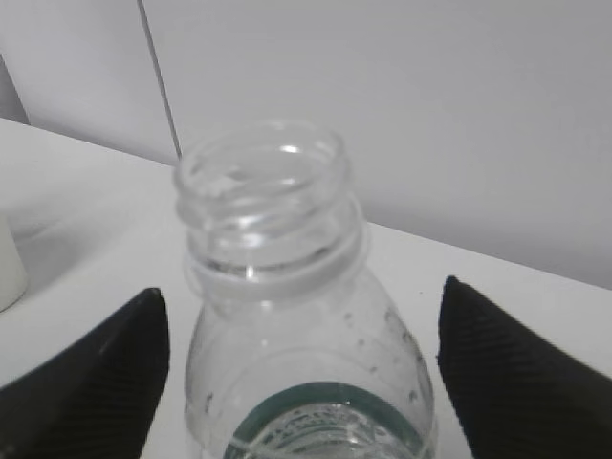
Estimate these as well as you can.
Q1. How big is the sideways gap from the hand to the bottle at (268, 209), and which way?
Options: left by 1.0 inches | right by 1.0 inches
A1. left by 1.0 inches

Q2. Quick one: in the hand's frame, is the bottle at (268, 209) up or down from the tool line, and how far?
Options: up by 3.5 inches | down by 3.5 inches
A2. down by 3.5 inches

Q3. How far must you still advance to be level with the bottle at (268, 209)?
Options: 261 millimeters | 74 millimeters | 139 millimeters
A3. 261 millimeters

